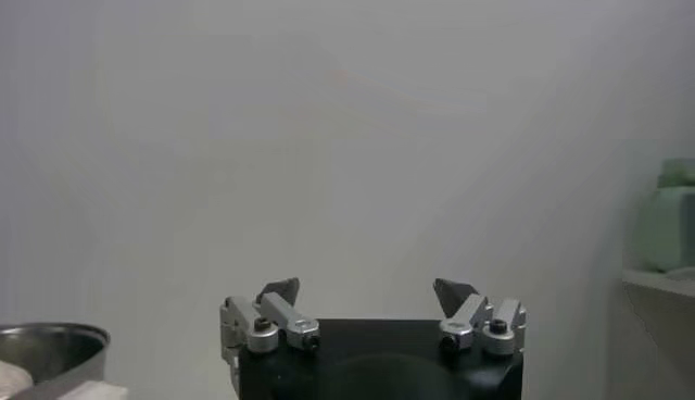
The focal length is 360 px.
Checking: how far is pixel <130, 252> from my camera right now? Depth: 64.2cm.
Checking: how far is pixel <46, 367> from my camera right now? Depth: 44.1cm.
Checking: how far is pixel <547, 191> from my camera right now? Depth: 58.2cm.
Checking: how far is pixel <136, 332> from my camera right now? Depth: 63.3cm.
